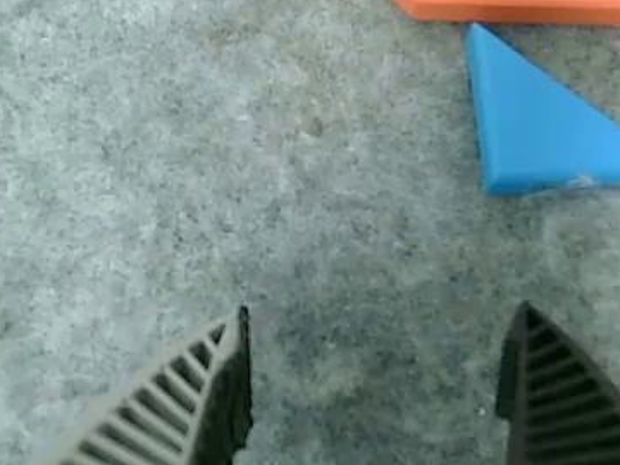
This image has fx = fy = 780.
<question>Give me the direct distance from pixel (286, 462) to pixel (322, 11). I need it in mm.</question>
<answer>Around 91mm.</answer>
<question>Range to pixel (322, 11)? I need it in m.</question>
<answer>Around 0.164m.</answer>
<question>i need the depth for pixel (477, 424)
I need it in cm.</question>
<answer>Around 14.3cm.</answer>
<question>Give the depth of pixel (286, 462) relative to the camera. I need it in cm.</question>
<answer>Around 14.3cm.</answer>
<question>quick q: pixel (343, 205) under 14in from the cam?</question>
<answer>Yes.</answer>
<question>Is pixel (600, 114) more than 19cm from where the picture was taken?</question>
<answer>No.</answer>
